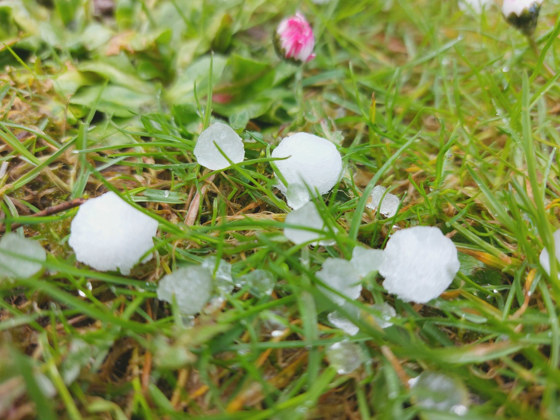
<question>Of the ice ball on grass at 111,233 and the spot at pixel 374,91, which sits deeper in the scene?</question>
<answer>spot at pixel 374,91</answer>
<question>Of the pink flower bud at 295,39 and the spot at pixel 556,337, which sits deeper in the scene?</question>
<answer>pink flower bud at 295,39</answer>
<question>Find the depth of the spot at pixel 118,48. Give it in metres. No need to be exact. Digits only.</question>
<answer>0.11</answer>
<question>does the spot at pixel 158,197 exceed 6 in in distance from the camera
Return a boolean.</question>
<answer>false</answer>
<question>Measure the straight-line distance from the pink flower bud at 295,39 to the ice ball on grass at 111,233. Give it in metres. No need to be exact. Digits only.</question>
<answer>0.06</answer>
